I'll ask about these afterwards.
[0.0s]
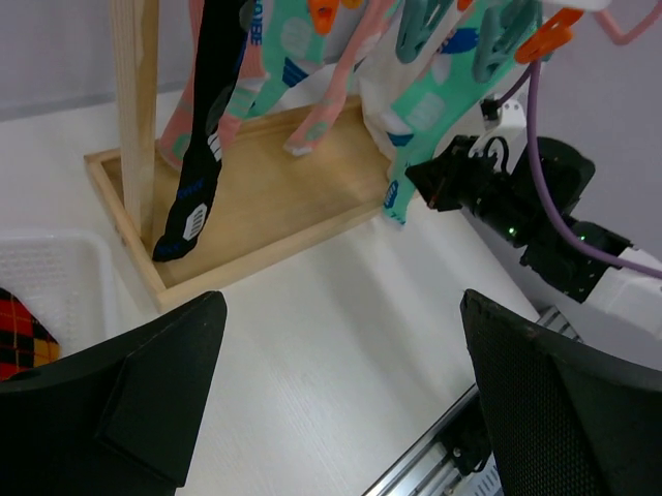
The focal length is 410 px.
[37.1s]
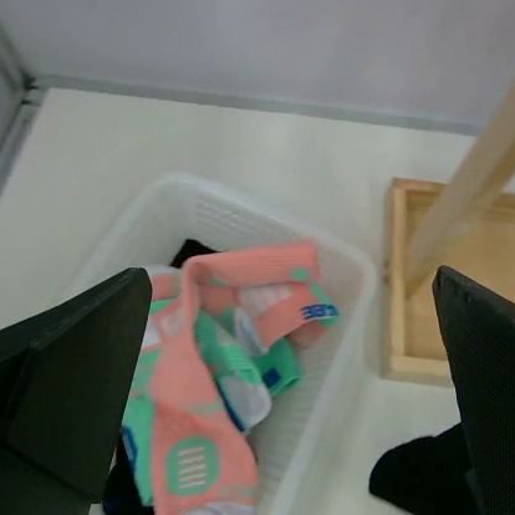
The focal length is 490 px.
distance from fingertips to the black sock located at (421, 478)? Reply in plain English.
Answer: That's about 18.3 centimetres.
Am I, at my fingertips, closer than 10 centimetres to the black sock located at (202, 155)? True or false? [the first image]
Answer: false
